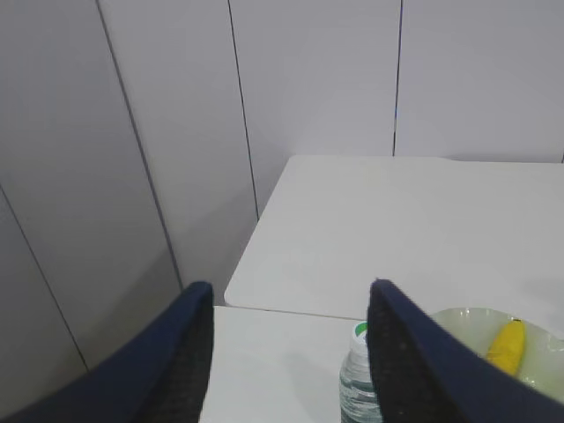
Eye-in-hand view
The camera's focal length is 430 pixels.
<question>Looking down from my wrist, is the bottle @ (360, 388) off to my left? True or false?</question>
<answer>False</answer>
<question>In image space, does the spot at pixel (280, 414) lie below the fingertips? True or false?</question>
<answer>True</answer>
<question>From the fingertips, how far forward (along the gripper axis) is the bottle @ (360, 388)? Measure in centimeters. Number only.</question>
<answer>22.3</answer>
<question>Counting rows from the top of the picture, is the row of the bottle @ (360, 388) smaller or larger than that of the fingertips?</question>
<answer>Larger</answer>
